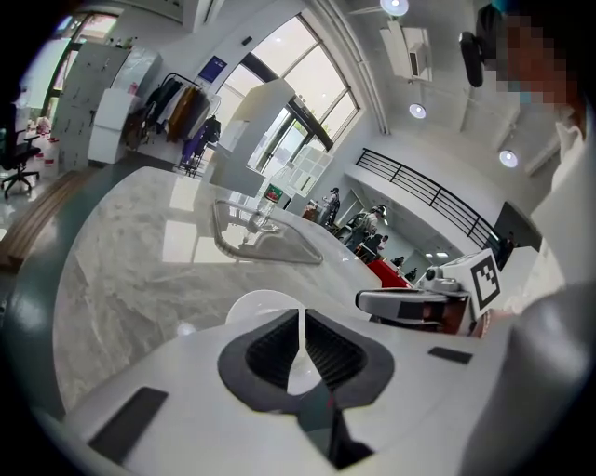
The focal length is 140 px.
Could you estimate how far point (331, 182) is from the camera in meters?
4.794

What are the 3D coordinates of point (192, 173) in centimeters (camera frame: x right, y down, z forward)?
(-202.7, -121.6, 213.2)

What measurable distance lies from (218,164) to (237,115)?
2.647 feet

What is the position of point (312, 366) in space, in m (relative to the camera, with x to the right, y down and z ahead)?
(0.017, 0.168, 0.143)

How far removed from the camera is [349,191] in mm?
5814

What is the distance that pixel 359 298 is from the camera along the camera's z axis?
0.501 feet

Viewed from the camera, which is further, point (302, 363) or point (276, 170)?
point (276, 170)

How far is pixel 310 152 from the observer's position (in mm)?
3066

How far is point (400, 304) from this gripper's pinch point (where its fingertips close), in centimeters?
10.8

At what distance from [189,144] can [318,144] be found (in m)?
3.547

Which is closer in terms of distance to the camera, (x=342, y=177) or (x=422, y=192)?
(x=422, y=192)

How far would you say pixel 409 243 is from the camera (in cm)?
563.8

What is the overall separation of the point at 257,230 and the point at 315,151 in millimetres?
3348

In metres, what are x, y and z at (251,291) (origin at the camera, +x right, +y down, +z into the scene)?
(-0.078, 0.088, 0.214)

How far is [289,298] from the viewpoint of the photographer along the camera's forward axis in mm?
233

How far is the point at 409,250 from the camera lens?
562.1 centimetres

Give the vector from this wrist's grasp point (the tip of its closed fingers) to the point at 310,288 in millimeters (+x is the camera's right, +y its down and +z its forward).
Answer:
(18, 67, 207)

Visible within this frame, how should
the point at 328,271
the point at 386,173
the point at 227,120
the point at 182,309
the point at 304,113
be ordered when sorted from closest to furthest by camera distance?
1. the point at 182,309
2. the point at 328,271
3. the point at 227,120
4. the point at 304,113
5. the point at 386,173

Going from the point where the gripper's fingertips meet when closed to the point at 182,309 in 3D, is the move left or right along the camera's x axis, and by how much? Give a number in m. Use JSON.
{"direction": "left", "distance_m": 0.145}

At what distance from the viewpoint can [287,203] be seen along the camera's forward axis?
10.151 ft

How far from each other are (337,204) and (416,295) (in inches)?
181.20

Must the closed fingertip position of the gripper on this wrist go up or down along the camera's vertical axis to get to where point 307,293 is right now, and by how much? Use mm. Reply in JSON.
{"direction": "down", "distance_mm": 71}

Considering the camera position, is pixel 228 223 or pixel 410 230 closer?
pixel 228 223

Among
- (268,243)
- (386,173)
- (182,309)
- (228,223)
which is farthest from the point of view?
(386,173)

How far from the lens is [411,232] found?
5089mm

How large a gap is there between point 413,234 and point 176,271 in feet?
23.020

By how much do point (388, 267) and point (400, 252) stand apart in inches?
222.22
